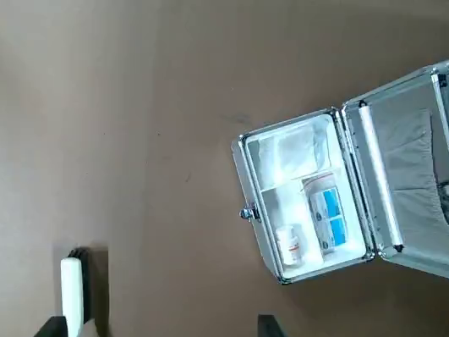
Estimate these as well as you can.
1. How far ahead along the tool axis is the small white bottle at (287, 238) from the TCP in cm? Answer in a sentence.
The along-axis distance from the fingertips to the small white bottle at (287, 238) works out to 36.3 cm.
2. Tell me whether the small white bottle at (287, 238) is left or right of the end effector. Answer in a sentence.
Relative to the end effector, the small white bottle at (287, 238) falls on the right.
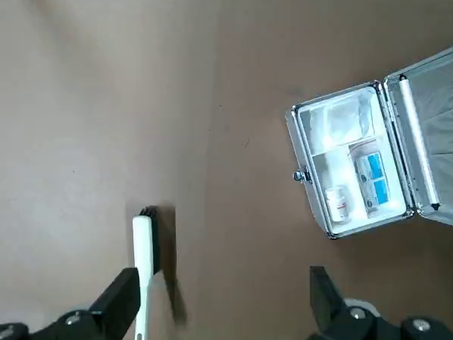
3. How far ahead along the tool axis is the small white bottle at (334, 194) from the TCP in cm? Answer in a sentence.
The along-axis distance from the fingertips to the small white bottle at (334, 194) works out to 36.5 cm.
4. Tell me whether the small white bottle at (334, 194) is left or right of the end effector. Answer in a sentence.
Relative to the end effector, the small white bottle at (334, 194) falls on the right.
